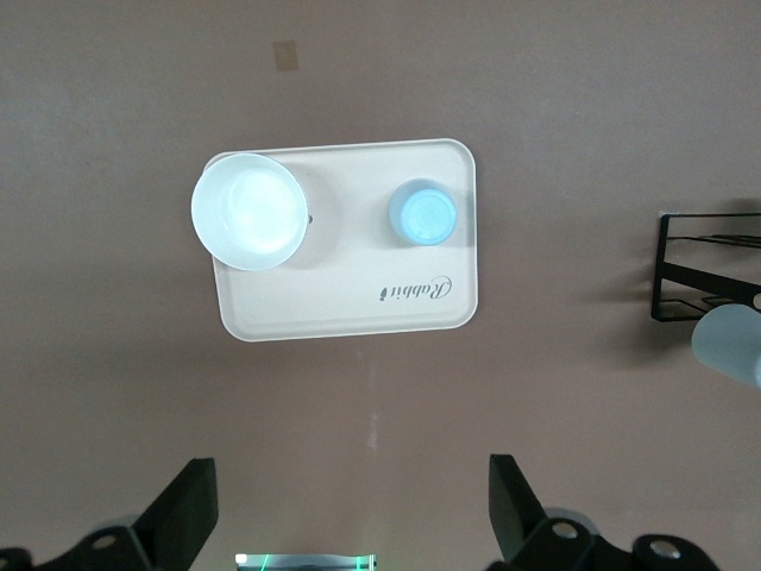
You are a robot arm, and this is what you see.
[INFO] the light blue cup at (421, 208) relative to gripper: 0.045 m right, 0.116 m up, 0.288 m forward
